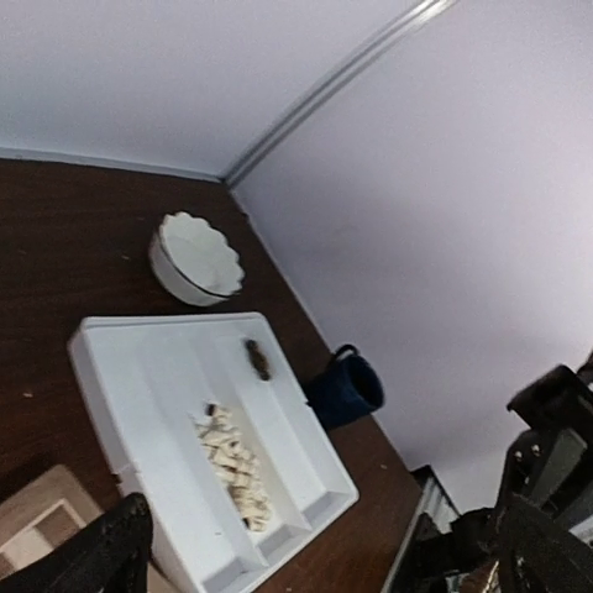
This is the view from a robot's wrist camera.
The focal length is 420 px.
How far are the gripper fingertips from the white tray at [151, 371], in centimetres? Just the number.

35.5

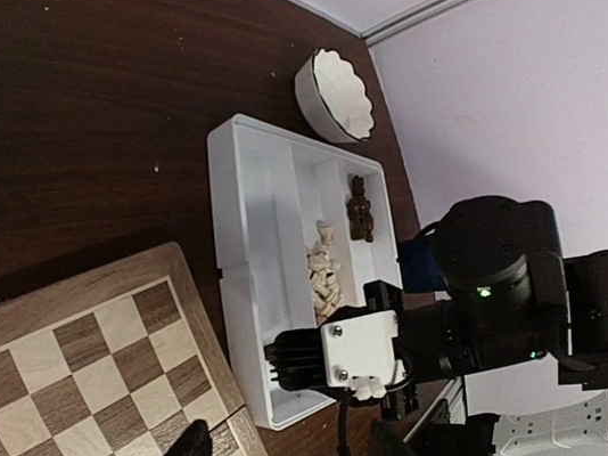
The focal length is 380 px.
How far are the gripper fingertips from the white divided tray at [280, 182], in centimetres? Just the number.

32.2

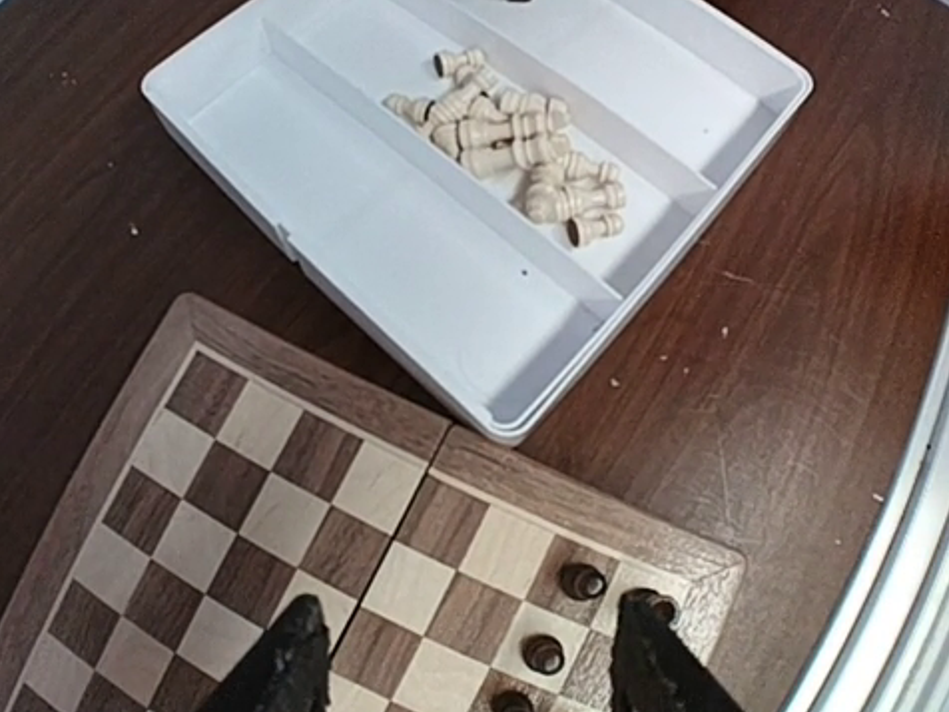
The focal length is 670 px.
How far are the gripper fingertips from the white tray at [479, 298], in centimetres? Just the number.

23.3

